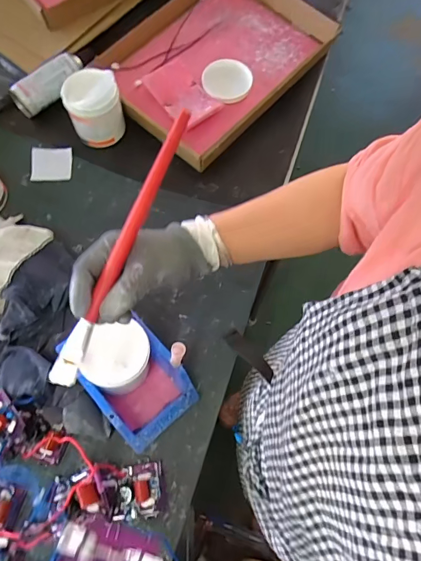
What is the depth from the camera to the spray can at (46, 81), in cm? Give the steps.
Edge pixels: (16, 106), (81, 61)
True size parallel to the image plane ≈ 15.2 cm
Apparent size = sqrt((81 - 16)^2 + (106 - 61)^2) = 79 px
Focal length ≈ 400 px
Distance from the camera = focal length * true size / apparent size = 400 * 15.2 / 79 = 77.0 cm
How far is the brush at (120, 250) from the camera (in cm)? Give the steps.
Edge pixels: (184, 109), (62, 386)
True size parallel to the image plane ≈ 28.3 cm
Apparent size = sqrt((184 - 62)^2 + (386 - 109)^2) = 303 px
Distance from the camera = focal length * true size / apparent size = 400 * 28.3 / 303 = 37.4 cm
